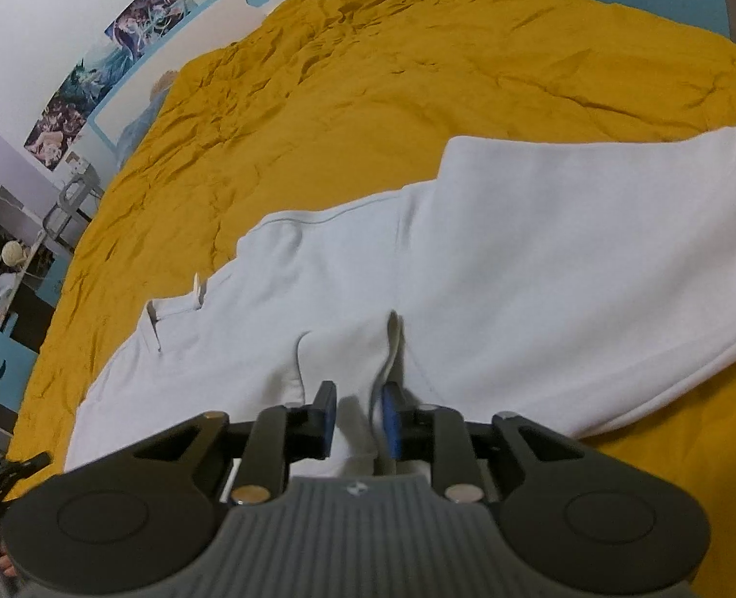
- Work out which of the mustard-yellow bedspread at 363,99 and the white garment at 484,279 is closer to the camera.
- the white garment
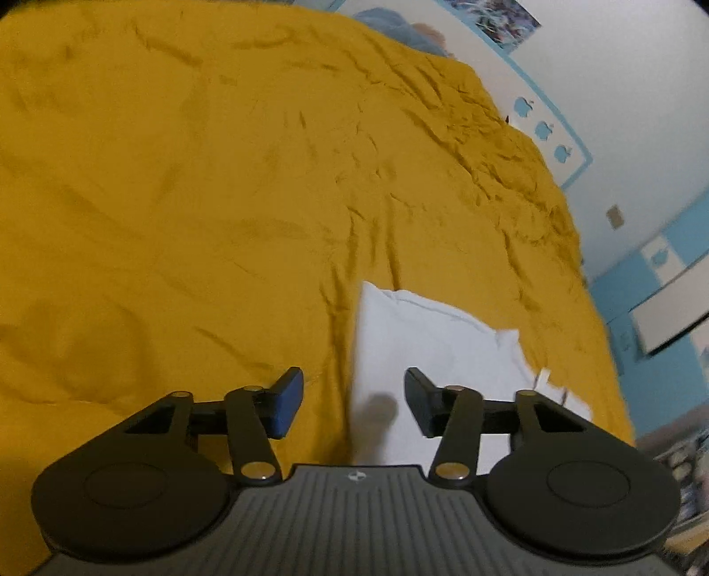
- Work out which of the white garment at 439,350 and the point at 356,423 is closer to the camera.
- the point at 356,423
